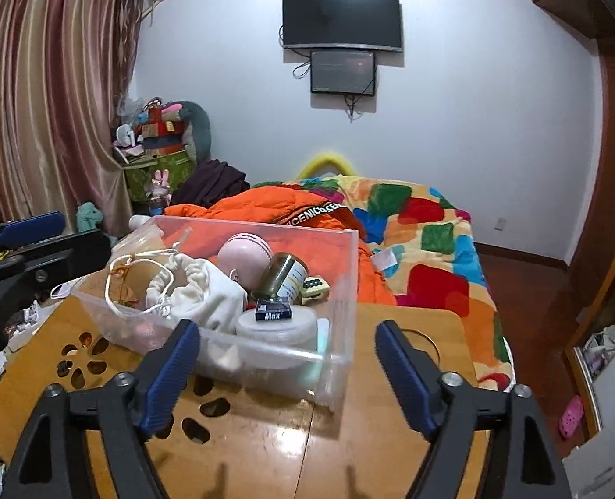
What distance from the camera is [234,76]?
153.0cm

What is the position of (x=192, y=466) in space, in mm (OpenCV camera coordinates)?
(-80, 159, 136)

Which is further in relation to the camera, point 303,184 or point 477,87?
point 477,87

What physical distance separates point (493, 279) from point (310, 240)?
175.1cm

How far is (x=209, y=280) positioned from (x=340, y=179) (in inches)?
38.31

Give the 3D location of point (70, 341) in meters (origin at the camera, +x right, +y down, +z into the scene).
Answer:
(-0.271, 0.107, 0.209)

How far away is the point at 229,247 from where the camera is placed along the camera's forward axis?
0.899 feet

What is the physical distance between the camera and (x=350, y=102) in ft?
4.914

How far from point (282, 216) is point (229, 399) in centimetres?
30.1

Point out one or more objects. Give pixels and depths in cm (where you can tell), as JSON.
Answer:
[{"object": "table", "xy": [378, 437], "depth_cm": 16.9}, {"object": "small dark box", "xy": [273, 310], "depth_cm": 19.4}, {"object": "pink ball-shaped case", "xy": [242, 255], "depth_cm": 27.1}, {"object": "bin", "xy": [347, 271]}, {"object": "drawstring pouch", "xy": [202, 290], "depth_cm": 18.9}]

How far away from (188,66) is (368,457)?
2233 mm

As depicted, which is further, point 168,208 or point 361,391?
point 168,208

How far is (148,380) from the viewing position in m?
0.067

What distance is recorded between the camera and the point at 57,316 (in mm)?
235

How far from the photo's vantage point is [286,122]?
1648 mm

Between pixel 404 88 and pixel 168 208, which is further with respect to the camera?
pixel 404 88

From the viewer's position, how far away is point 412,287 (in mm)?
573

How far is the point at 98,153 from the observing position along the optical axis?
1392 millimetres
